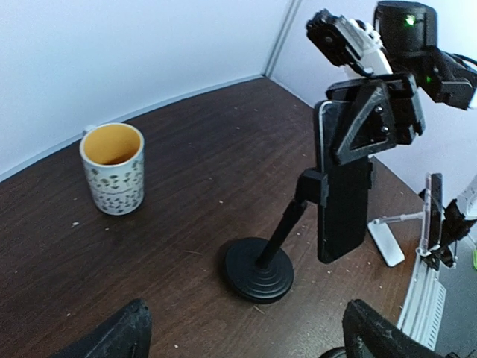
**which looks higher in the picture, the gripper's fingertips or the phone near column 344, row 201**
The phone near column 344, row 201.

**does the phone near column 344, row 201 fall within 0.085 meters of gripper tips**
Nope.

